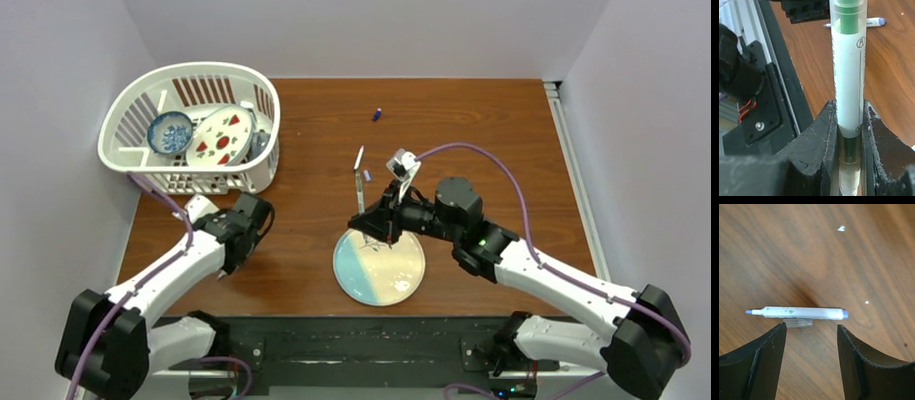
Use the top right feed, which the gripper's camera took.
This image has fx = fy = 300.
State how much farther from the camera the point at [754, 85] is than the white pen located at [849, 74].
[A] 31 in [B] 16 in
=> B
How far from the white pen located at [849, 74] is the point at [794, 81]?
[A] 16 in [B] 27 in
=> A
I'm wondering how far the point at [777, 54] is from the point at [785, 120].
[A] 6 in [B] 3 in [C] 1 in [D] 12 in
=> A
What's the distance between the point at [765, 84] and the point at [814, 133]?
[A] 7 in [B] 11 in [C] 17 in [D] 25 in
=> C
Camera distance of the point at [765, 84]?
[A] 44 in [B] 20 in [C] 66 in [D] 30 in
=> B
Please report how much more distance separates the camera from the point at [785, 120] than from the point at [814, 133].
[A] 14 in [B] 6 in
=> A
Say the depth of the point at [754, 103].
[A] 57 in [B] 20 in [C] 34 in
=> B
